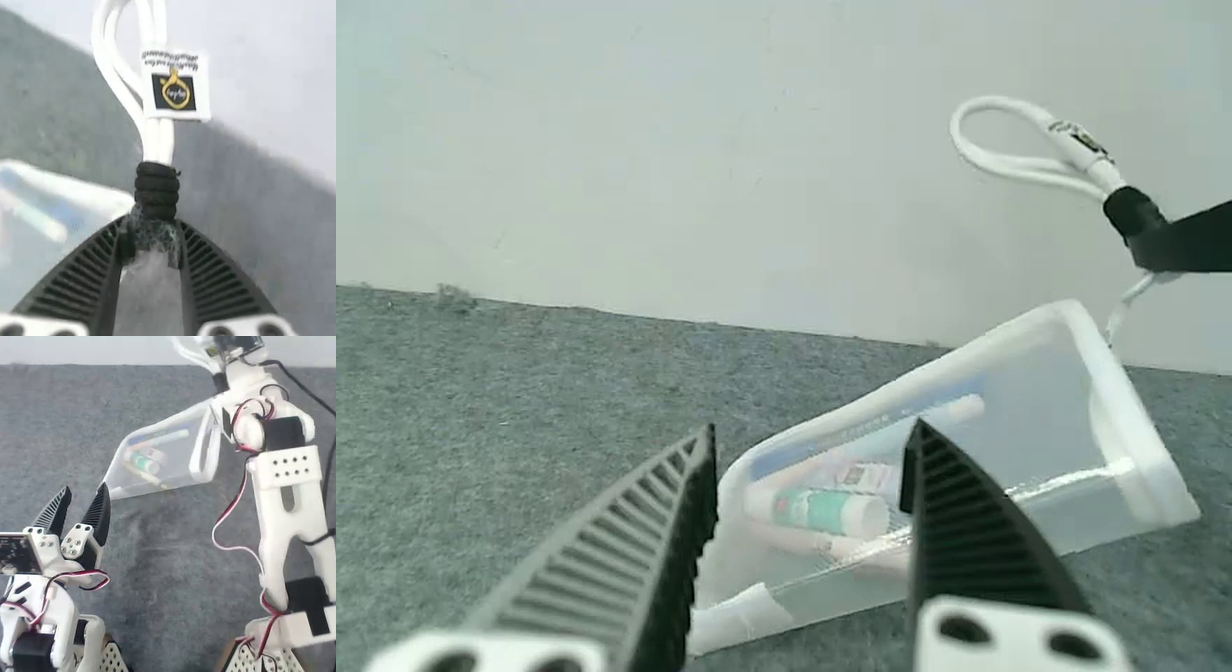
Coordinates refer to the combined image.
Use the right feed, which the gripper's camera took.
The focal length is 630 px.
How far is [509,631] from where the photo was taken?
77 millimetres

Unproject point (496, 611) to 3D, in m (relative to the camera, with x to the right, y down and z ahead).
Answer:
(-0.036, 0.034, 0.080)

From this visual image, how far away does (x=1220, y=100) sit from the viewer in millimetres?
500

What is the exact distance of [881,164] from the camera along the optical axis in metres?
0.505

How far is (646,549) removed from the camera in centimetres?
9.3

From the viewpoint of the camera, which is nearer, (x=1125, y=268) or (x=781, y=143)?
(x=781, y=143)

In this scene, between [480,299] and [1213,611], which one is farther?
[480,299]

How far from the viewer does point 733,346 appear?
1.748 feet

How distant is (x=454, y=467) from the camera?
0.367m

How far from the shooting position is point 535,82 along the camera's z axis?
1.489ft

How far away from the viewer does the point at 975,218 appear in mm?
534

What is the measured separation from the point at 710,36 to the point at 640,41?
0.162 feet

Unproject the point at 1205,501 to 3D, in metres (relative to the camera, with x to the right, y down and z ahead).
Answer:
(0.313, 0.120, 0.467)

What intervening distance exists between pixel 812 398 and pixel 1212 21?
0.411m

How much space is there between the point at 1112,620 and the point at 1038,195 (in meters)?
0.329

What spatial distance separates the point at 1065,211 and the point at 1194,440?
0.222m

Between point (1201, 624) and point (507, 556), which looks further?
point (1201, 624)

